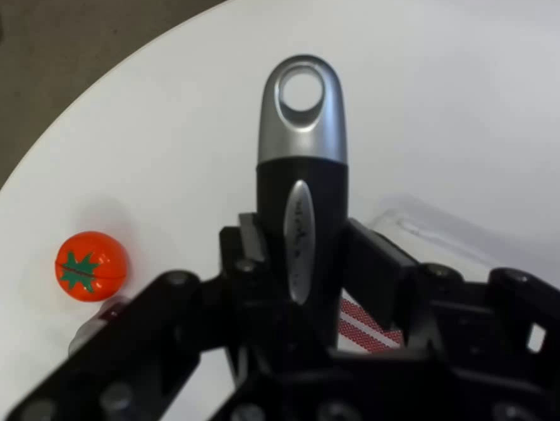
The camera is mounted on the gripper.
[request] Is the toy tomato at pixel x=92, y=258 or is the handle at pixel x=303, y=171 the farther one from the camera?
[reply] The toy tomato is farther.
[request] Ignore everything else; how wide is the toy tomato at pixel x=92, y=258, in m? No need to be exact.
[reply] That'd be about 0.06 metres.
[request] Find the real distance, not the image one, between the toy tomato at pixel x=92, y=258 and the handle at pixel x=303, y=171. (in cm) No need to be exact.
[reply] Around 27 centimetres.
